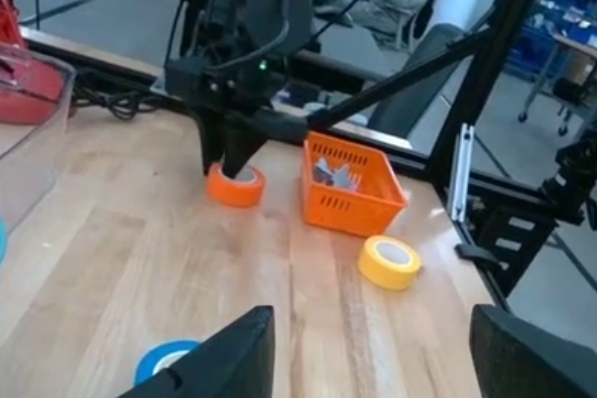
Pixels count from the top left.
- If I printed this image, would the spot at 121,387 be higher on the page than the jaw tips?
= No.
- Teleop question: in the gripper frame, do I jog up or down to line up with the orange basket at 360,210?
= down
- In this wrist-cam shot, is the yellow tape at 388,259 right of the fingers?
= Yes.
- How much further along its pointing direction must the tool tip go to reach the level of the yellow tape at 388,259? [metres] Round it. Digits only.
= 0.36
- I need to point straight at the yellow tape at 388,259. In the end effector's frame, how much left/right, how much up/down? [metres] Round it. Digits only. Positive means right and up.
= [0.05, -0.13]
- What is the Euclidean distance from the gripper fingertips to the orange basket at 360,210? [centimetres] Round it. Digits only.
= 43
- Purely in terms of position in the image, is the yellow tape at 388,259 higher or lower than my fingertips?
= Higher.
